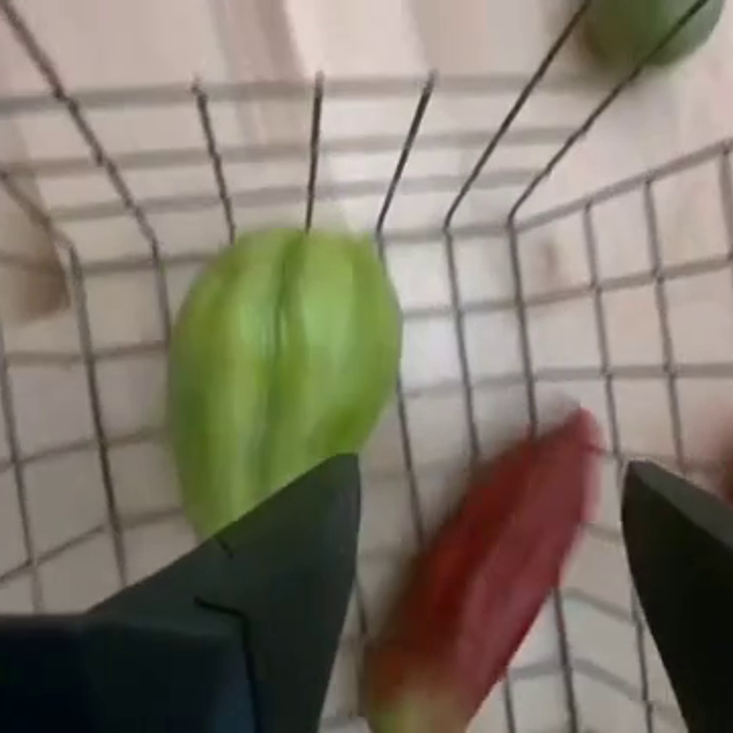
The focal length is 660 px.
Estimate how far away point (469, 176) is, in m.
0.245
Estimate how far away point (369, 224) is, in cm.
23.7
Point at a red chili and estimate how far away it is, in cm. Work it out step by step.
Position in the image: (485, 579)
Edges: (433, 543), (540, 607)
Span in the image = sqrt((540 - 433)^2 + (607 - 543)^2) = 125 px
True span ≈ 4.2 cm
Distance from the camera = focal length * true span / span in the image = 660 * 4.2 / 125 = 22.2 cm
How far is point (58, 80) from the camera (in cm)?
21.3
